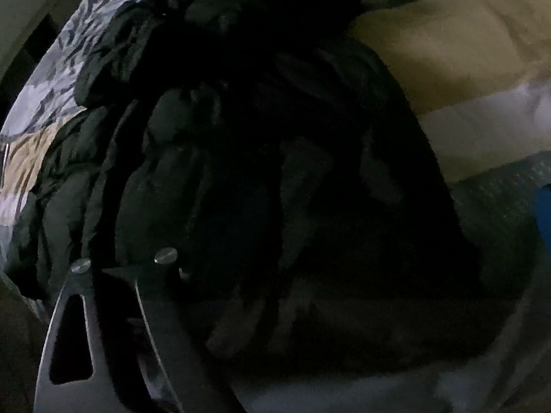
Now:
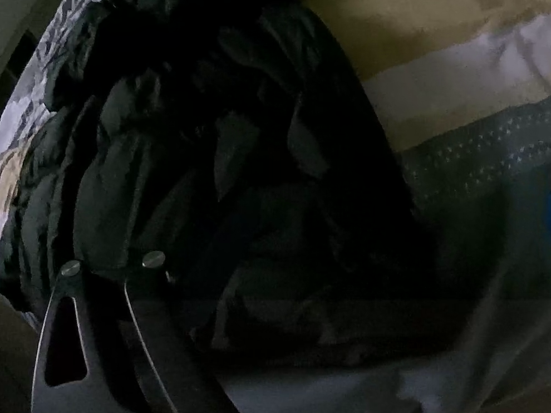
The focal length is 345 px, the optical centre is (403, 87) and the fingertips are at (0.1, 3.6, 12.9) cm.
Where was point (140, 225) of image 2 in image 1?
[200, 236]
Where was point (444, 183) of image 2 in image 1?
[486, 214]
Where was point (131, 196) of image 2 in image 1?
[190, 208]
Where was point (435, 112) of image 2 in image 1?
[480, 151]
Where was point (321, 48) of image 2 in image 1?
[386, 87]
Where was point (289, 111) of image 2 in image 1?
[357, 142]
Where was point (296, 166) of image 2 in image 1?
[369, 194]
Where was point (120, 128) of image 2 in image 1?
[174, 139]
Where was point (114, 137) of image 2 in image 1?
[167, 147]
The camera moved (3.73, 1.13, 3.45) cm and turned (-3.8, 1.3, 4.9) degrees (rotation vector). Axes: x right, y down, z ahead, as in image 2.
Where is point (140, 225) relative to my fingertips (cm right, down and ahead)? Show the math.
Same point in image 1: (200, 236)
Lens distortion: too large to triangulate
Depth ≈ 16.9 cm
Right of the camera ≈ -17.9 cm
Down from the camera ≈ 9.4 cm
Offset = (right, down, depth) - fingertips = (-17.9, 9.4, 16.9) - (0.1, 3.6, 12.9) = (-18.0, 5.8, 4.0) cm
If I closed now, would that point be between the fingertips? no
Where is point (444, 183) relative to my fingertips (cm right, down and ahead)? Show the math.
Same point in image 1: (486, 214)
Lens distortion: too large to triangulate
Depth ≈ 21.1 cm
Right of the camera ≈ 2.6 cm
Down from the camera ≈ 6.1 cm
Offset = (right, down, depth) - fingertips = (2.6, 6.1, 21.1) - (0.1, 3.6, 12.9) = (2.5, 2.5, 8.2) cm
If I closed now, would that point be between the fingertips? no
